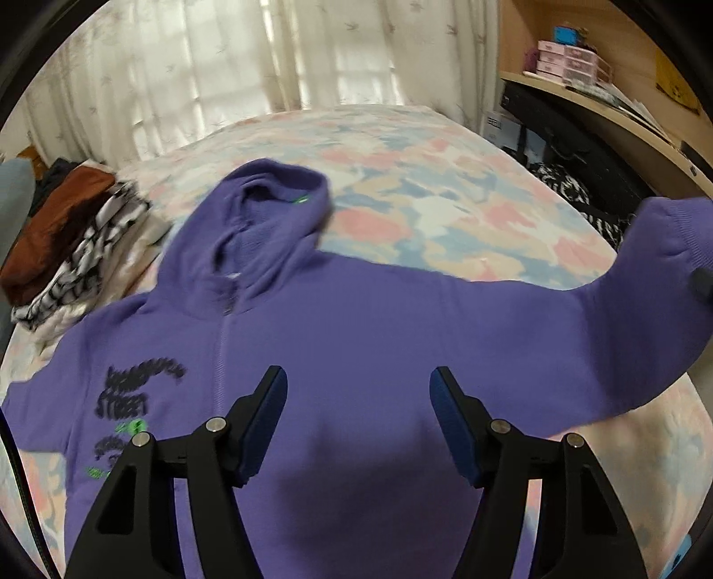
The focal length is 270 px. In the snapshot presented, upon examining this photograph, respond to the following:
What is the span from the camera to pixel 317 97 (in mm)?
924

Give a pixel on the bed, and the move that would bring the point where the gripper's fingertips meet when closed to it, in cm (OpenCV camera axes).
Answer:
[424, 178], offset (12.8, -26.3, 32.8)

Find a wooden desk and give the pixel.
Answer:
(621,119)

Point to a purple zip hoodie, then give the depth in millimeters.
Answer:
(379, 321), 265 millimeters

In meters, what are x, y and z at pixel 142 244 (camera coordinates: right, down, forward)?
(-0.346, -0.094, 0.342)

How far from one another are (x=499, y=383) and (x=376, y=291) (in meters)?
0.15

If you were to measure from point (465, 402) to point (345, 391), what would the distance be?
15.0 centimetres

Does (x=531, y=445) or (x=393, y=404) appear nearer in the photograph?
(x=531, y=445)

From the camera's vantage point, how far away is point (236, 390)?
0.737ft

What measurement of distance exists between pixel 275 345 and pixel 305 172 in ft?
0.93

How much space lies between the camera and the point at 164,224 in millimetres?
395

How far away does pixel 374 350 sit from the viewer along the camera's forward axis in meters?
0.24

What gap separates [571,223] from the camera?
0.36m

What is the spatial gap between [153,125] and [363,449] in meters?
1.43

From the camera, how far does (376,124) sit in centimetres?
68.3

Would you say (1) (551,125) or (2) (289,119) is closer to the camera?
(1) (551,125)

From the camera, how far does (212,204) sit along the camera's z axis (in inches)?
15.02

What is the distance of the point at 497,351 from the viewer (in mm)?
229

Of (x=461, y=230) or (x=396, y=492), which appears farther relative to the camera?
(x=461, y=230)

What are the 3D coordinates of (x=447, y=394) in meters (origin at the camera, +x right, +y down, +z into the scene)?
(0.033, 0.033, 0.090)
